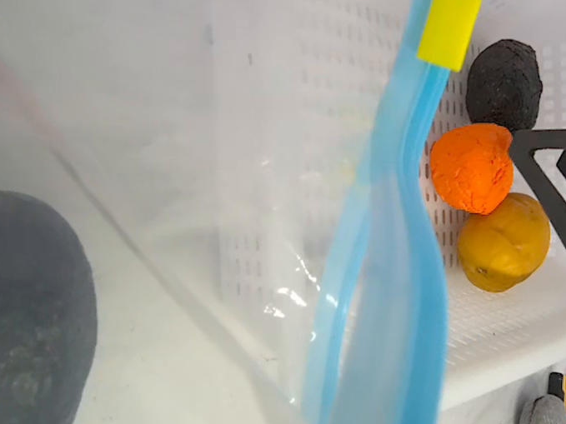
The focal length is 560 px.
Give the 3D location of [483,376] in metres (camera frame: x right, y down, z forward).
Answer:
(0.115, 0.088, 0.303)

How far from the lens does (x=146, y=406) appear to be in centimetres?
27.6

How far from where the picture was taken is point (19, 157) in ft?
0.820

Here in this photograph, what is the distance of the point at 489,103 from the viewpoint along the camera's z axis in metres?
0.406

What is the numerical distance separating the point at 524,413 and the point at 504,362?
0.661ft

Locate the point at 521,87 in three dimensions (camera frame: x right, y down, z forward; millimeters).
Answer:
(177, -86, 397)

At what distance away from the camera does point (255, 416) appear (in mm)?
311

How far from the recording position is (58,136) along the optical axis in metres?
0.259

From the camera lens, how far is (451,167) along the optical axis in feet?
1.251

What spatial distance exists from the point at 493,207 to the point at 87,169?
0.863 feet

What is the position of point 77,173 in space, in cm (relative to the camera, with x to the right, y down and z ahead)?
(-8.6, -1.5, 26.3)

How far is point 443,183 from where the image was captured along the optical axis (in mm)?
388

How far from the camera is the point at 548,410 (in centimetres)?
47.3

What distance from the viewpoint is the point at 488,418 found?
45.1 cm
